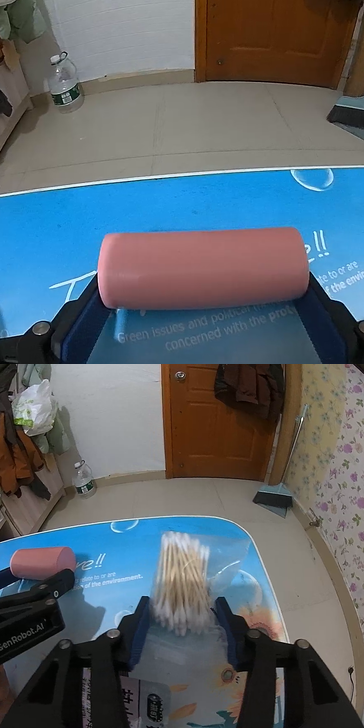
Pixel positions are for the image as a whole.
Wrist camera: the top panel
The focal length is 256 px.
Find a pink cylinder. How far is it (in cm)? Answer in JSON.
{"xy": [205, 267], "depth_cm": 9.3}
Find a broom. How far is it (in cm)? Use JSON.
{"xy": [357, 115], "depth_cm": 105.4}
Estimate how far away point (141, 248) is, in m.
0.097
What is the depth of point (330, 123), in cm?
113.2
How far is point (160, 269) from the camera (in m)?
0.092
